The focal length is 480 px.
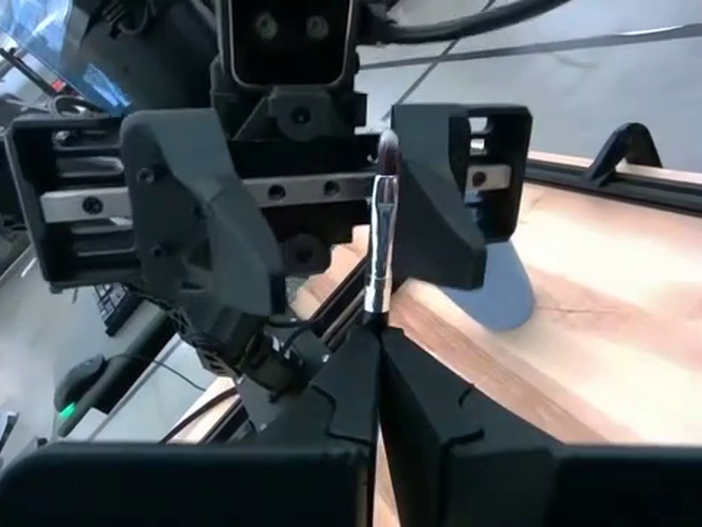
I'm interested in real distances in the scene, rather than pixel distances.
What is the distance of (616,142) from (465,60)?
2.730m

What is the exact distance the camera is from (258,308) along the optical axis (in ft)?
0.348

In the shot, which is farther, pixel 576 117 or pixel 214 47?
pixel 576 117

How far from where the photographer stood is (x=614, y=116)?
6.057ft

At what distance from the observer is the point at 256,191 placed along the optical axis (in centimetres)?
16.7

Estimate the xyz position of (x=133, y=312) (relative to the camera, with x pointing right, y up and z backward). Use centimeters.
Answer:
(-42.5, -9.6, -91.3)

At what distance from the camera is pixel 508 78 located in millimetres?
2491

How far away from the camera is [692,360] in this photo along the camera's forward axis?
34.3 centimetres

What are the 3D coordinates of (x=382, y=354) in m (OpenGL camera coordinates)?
(0.006, -0.017, -0.090)

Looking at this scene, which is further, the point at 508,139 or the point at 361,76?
the point at 361,76

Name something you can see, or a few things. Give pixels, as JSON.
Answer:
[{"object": "brush", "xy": [375, 233]}]

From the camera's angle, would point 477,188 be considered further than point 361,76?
No

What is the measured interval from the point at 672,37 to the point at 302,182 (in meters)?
2.350

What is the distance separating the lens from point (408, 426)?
0.075 meters

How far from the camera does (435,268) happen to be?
5.07 inches

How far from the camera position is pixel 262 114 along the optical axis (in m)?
0.172

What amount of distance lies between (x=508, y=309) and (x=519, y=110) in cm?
27.1

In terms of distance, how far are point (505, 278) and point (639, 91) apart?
6.091 ft
